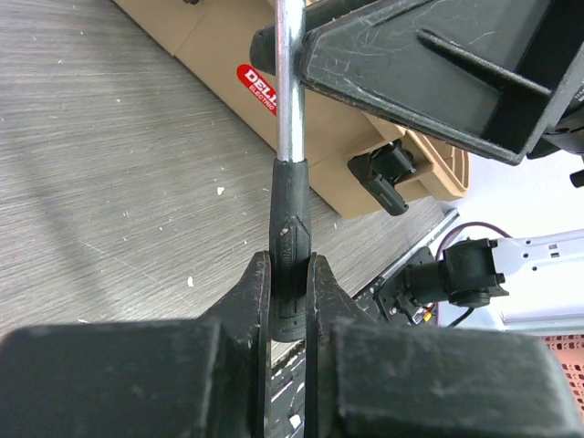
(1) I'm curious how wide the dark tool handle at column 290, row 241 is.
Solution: 0.016 metres
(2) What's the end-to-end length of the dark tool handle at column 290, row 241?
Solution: 0.069 metres
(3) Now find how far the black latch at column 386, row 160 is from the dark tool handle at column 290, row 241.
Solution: 0.258 metres
